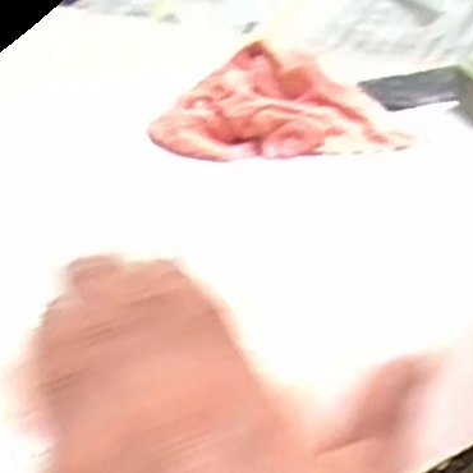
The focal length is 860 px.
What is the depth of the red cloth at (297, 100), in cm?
49.4
